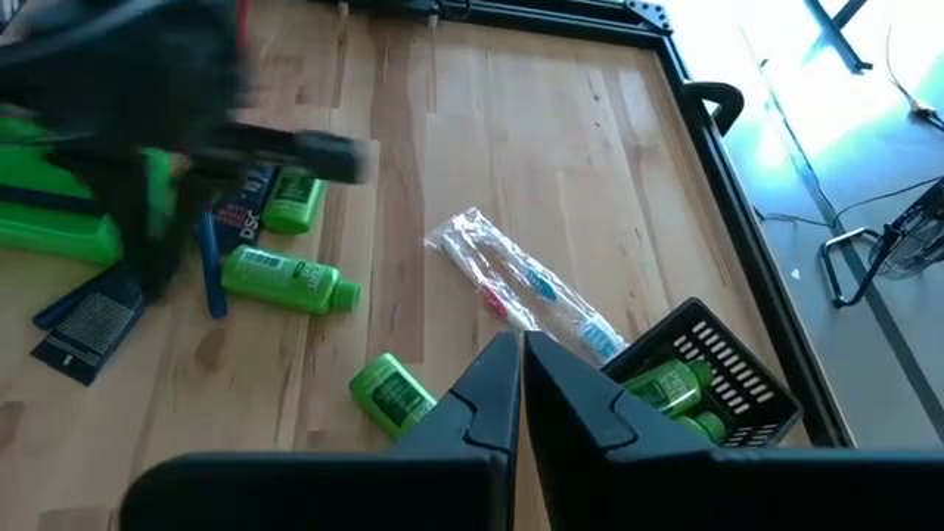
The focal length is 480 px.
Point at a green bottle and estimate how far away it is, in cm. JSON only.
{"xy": [291, 278], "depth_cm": 35.1}
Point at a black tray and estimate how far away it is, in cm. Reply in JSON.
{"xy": [707, 362], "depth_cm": 38.5}
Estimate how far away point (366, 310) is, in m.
0.376
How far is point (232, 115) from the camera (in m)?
0.228
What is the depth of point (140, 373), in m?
0.319
